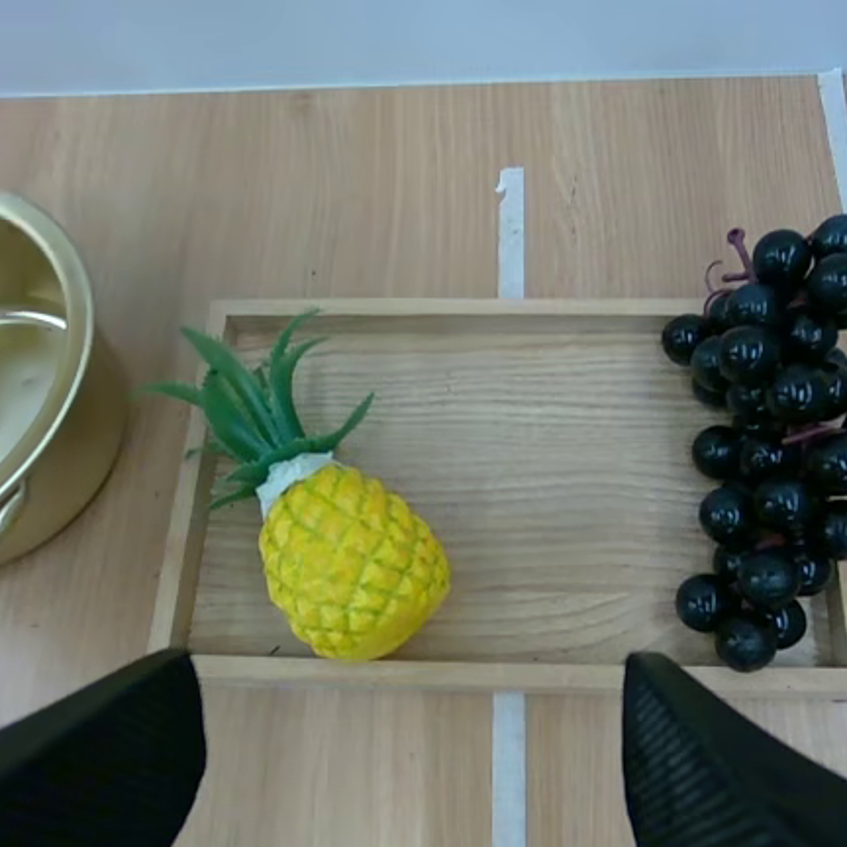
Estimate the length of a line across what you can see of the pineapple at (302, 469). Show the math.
Physical size ≈ 11.2 cm
Edge pixels: (250, 371), (397, 648)
Size in the image = √((397 − 250)² + (648 − 371)²) = 314 px
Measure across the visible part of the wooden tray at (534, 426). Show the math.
Physical size ≈ 15.8 cm
Edge pixels: (512, 686), (520, 300)
Size in the image = √((520 − 512)² + (686 − 300)²) = 386 px
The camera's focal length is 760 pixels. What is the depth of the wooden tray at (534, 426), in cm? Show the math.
Depth = focal length × physical size / size in the image = 760 × 15.8 / 386 = 31.1 cm
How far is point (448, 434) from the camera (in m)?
0.319
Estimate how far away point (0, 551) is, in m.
0.296
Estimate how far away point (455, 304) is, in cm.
32.3
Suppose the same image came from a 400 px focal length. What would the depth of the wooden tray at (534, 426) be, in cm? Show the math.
Depth = focal length × physical size / size in the image = 400 × 15.8 / 386 = 16.4 cm
